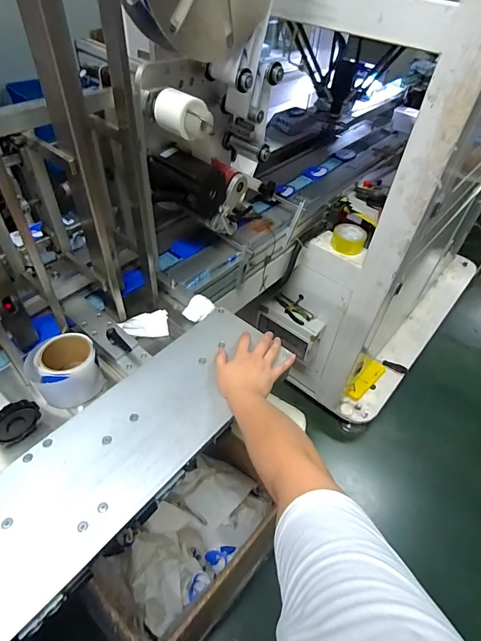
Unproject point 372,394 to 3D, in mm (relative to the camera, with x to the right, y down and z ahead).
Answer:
(551, 310, 1595)

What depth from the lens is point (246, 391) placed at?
0.567m

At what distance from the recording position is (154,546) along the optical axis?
113.5cm

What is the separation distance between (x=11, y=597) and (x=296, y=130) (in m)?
1.654

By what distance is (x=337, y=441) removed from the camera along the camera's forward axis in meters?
1.567

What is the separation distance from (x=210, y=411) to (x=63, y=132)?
0.451 metres

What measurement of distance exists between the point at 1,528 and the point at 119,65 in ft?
2.039

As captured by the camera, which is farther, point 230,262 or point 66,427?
point 230,262

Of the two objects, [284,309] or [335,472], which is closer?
[284,309]

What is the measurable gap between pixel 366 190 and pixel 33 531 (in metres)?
1.192

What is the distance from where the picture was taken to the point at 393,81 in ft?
6.533

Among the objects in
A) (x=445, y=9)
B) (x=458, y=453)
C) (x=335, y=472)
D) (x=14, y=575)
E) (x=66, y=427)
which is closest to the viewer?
(x=14, y=575)

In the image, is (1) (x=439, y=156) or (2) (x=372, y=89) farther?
(2) (x=372, y=89)

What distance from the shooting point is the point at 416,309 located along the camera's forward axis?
1964 millimetres

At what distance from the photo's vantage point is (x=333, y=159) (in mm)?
1356

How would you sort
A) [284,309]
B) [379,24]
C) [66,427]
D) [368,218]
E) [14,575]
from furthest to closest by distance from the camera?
1. [284,309]
2. [368,218]
3. [379,24]
4. [66,427]
5. [14,575]

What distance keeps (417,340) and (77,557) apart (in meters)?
1.723

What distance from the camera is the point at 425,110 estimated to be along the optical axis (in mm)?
793

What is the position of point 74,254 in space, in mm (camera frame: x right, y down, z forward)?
(-328, -131, 753)

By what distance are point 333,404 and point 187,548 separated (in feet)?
2.436

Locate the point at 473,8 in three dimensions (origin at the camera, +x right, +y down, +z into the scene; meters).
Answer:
(0.405, -0.543, 0.662)

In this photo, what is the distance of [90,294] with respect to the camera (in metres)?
0.834

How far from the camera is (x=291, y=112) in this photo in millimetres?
1598
